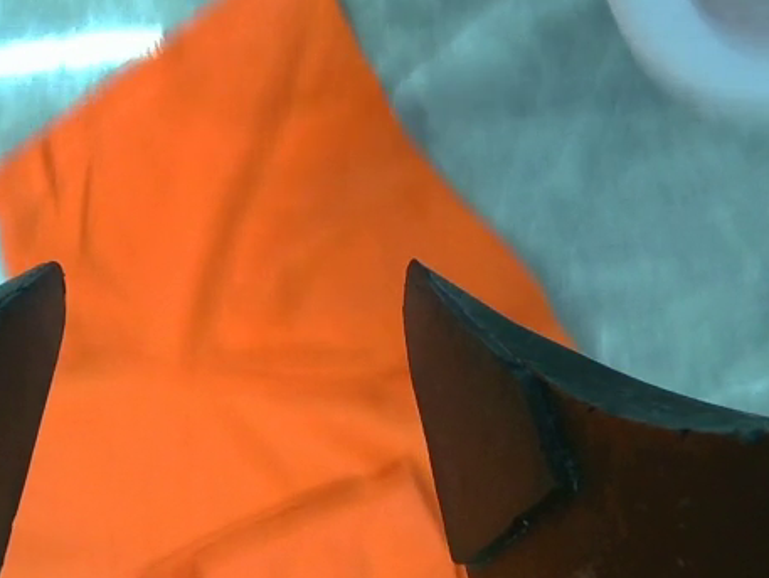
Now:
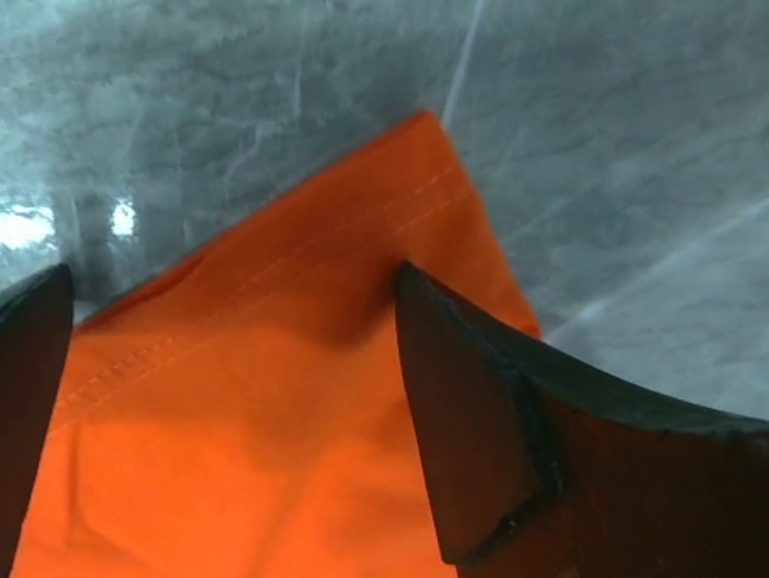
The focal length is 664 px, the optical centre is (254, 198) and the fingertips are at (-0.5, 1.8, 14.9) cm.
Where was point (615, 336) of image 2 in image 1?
[437, 94]
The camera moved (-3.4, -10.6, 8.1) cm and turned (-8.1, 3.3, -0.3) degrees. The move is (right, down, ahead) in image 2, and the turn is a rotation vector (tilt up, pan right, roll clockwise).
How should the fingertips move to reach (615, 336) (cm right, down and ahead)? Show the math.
Same point in image 1: (437, 94)
Lens distortion: small
Corrected for the turn = (437, 94) rotated by (8.1, -3.3, 0.3) degrees = (402, -2)
Disparity in y = -2 - 336 = -338 px
Pixels from centre = -2 - 198 = -200 px
Depth = (focal length × move down - pixels from centre × move ahead) / disparity = (664 × (-10.6) - (-200) × 8.1) / (-338) = (-7038.4 - (-1620)) / (-338) = -5418.4 / (-338) = 16.0 cm
Right of the camera = (x - centre x) × depth / focal length = (615 - 254) × 16.0 / 664 = 8.7 cm
Down from the camera = (y - centre y) × depth / focal length = (336 - 198) × 16.0 / 664 = 3.3 cm
From the fingertips = (right, down, depth) - fingertips = (8.7, 3.3, 16.0) - (-0.5, 1.8, 14.9) = (9.2, 1.5, 1.1) cm
Would the fingertips close on that exact spot? no
